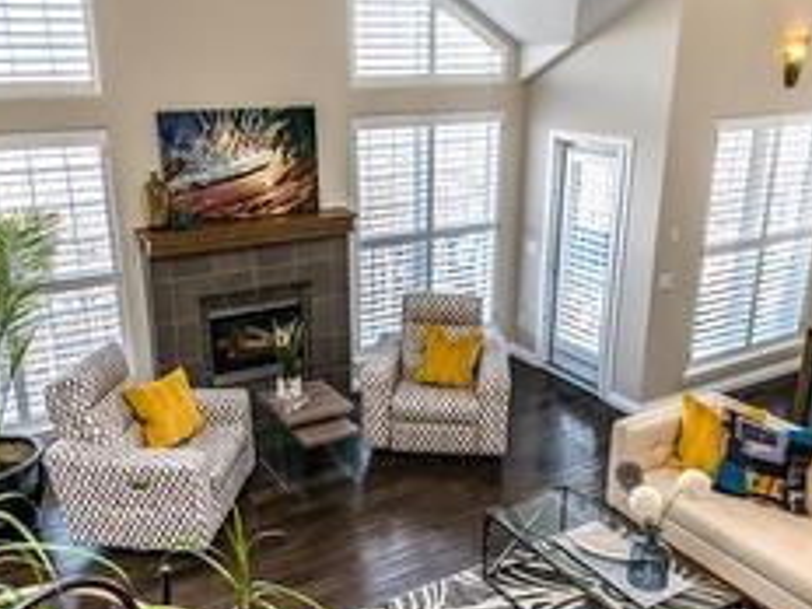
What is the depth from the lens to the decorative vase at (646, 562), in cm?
343.6
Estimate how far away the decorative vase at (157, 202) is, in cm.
513.7
